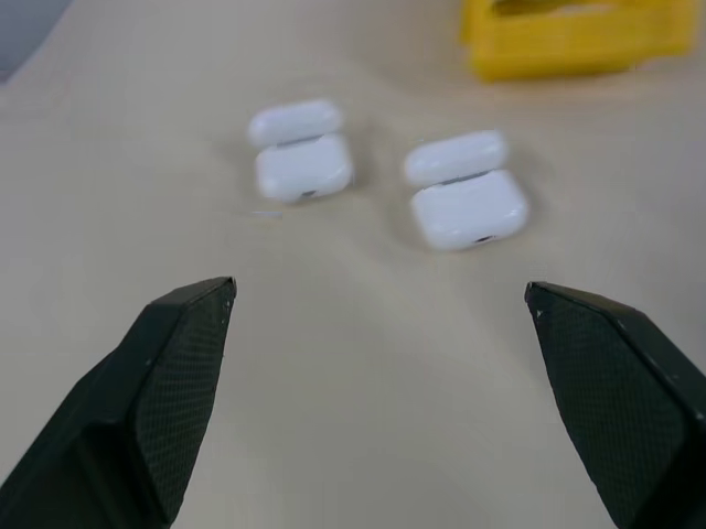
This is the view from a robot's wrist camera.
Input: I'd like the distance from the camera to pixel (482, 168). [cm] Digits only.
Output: 21.6
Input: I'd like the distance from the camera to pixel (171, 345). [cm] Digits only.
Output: 6.6
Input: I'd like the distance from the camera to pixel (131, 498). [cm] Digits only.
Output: 6.0
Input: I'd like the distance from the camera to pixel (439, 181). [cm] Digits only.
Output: 21.9
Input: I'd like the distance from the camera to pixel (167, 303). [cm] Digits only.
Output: 7.5
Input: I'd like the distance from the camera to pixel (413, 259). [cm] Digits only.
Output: 19.7
